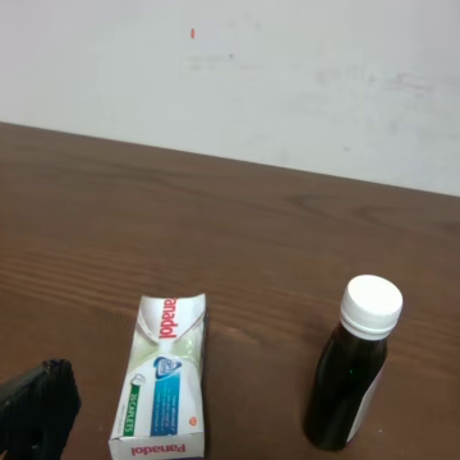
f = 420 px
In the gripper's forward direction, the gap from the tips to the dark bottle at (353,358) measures 0.098 meters.
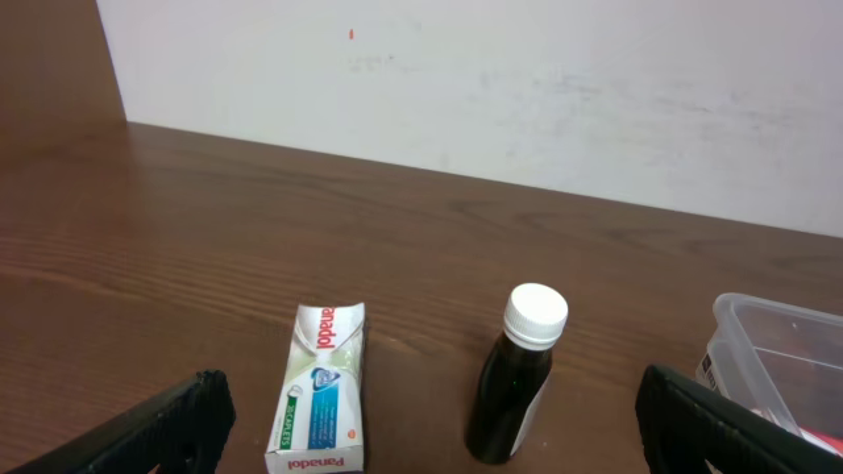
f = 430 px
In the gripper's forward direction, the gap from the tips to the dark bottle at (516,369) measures 0.098 meters.
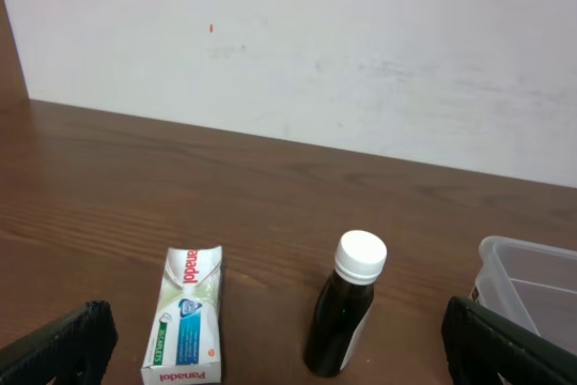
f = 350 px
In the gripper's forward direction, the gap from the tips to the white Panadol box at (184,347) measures 0.093 meters.
